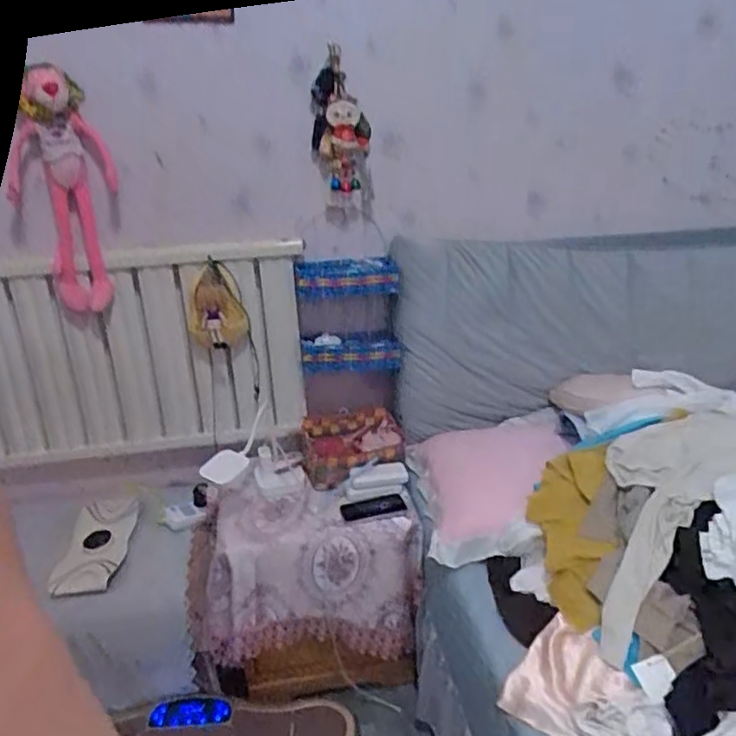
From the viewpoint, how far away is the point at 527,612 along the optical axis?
3.955 ft

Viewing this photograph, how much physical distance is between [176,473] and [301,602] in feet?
1.37

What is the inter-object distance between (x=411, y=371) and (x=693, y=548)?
0.70 metres

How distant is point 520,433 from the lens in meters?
1.67

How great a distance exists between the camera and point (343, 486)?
1.53m

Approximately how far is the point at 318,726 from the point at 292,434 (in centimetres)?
63.4

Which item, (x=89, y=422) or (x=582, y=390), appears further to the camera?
(x=582, y=390)

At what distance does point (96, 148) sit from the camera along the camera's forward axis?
115.9 centimetres

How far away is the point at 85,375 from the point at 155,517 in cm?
37.2

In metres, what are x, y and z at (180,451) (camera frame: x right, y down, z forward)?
(-0.442, 0.197, 1.542)

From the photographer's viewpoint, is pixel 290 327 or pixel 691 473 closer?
pixel 691 473

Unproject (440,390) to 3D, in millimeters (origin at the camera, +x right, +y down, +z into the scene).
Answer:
(178, 56, 1591)

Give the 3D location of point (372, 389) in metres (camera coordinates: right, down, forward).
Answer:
(0.011, 0.050, 1.555)

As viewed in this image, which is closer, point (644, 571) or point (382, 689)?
point (644, 571)

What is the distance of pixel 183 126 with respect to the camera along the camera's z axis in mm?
1166

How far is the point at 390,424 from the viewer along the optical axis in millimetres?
1599

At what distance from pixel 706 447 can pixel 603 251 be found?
501 mm

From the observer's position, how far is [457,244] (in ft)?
4.77

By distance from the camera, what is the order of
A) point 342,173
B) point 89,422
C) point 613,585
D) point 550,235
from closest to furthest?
1. point 613,585
2. point 342,173
3. point 89,422
4. point 550,235

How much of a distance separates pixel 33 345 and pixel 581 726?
119.7 cm

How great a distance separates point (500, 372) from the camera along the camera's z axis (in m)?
1.64

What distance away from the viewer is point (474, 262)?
1.44 m

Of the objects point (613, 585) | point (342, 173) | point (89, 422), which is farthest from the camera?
point (89, 422)
